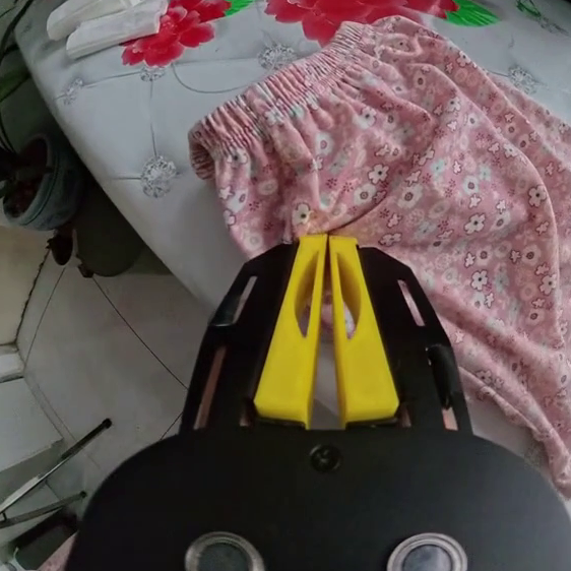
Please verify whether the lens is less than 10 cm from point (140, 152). No.
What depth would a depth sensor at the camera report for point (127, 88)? The z-distance from the camera to point (127, 88) is 23.7 cm.
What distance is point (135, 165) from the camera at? Relative to the camera, point (135, 165) sits at a depth of 23.3 cm.
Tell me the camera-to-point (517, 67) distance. The distance from the camera to point (517, 67) is 17.7 cm.
